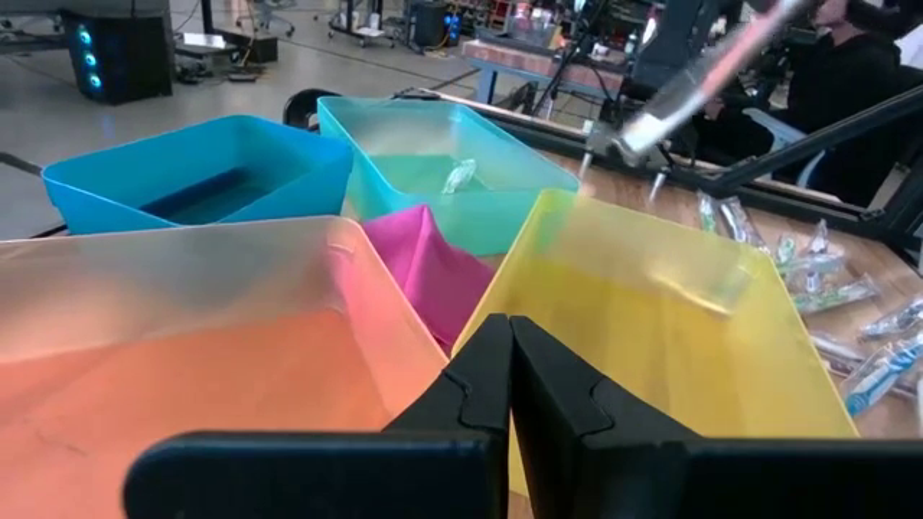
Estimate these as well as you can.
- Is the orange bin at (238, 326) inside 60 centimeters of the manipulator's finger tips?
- Yes
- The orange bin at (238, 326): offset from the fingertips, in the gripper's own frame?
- Shift 16.9 centimeters left, 9.7 centimeters down and 19.3 centimeters forward.
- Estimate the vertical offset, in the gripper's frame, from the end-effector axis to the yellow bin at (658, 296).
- Move the gripper 13.3 centimeters down.
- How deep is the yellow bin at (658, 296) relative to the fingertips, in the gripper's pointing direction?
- Close to 32.7 centimeters.
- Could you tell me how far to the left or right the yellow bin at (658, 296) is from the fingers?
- 18.1 centimeters right.
